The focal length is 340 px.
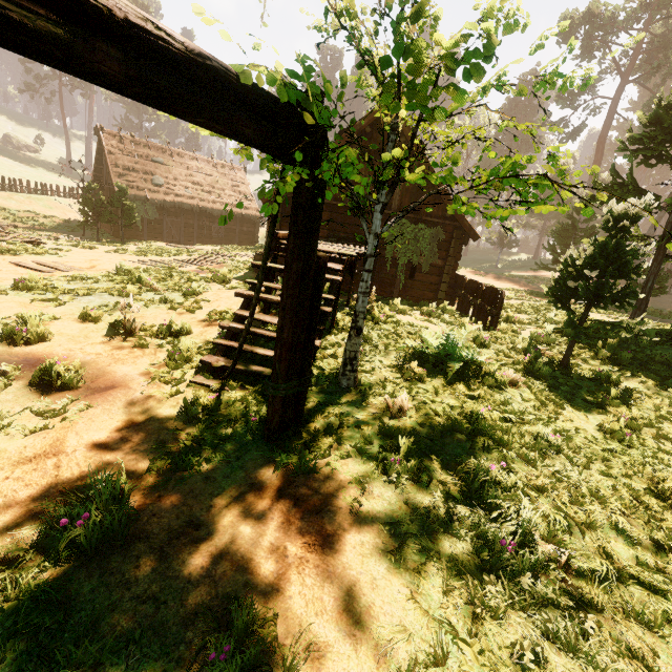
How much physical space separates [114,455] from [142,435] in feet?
1.36

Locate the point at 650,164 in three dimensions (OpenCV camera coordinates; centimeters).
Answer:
(1000, -546, 1068)

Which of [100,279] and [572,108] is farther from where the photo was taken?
[572,108]

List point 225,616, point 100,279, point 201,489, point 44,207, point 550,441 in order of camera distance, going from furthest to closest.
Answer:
point 44,207 → point 100,279 → point 550,441 → point 201,489 → point 225,616

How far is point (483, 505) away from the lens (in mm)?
3223

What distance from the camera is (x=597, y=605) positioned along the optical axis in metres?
2.56

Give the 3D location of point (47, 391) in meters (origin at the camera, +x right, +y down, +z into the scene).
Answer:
(-3.96, 0.76, 4.62)

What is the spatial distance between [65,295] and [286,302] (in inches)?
295

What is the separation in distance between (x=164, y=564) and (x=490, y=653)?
2.32 meters

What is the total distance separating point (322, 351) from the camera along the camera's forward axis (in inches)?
251

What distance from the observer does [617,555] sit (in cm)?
297

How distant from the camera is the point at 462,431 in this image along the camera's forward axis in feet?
14.4

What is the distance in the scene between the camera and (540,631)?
7.46 feet

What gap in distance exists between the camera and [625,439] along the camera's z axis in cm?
486

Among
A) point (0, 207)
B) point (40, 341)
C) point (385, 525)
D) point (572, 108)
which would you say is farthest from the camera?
point (572, 108)

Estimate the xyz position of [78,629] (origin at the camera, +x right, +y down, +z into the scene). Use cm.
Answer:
(-161, 184, 210)

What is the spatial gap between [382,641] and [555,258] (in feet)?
78.9

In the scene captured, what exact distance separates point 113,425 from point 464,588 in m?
4.11

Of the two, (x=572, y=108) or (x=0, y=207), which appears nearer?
(x=0, y=207)

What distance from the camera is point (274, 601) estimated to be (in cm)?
234

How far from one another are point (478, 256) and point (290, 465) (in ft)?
176

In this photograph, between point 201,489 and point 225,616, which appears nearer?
point 225,616

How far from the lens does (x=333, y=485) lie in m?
3.39
